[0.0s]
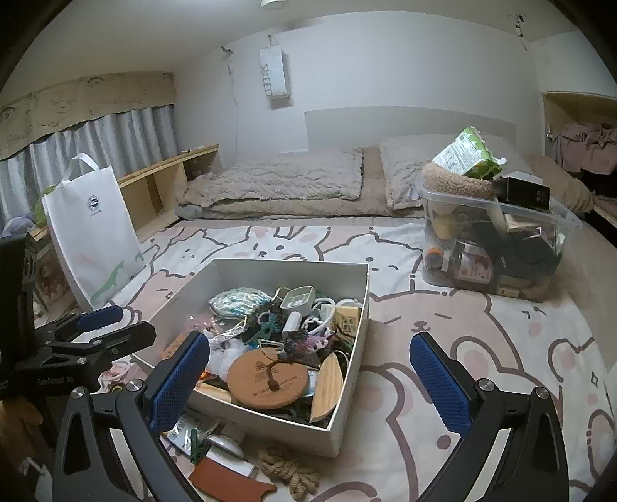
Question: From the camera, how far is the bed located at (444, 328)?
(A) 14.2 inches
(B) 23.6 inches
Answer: A

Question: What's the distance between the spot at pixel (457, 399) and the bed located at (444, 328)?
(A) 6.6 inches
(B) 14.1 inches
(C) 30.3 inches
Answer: B

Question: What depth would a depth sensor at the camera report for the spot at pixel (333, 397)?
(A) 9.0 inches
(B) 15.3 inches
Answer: A

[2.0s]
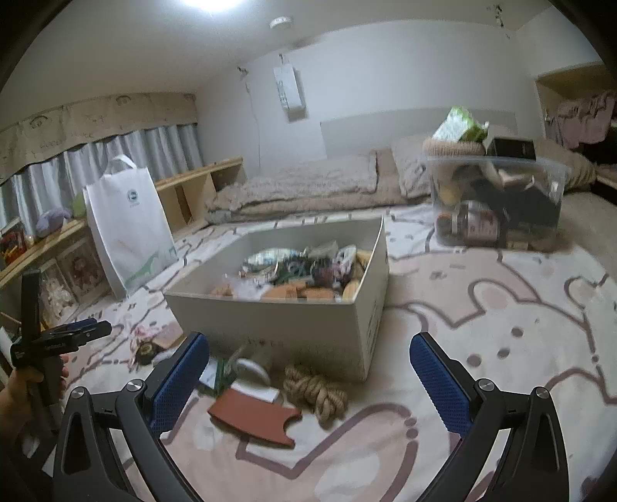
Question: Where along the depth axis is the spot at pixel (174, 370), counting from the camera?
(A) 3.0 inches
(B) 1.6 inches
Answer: A

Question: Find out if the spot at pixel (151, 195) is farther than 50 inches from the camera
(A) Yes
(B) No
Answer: B

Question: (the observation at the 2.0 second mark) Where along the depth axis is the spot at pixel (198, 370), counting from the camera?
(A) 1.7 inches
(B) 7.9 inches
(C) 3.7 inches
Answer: C

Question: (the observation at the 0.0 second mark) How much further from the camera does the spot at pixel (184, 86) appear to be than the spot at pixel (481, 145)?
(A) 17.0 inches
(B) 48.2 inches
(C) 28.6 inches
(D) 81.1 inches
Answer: C

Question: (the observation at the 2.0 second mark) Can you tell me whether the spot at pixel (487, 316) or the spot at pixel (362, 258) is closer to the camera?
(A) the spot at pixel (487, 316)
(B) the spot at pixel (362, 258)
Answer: A

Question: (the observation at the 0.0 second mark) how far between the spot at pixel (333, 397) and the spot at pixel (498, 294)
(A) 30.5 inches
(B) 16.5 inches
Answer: B

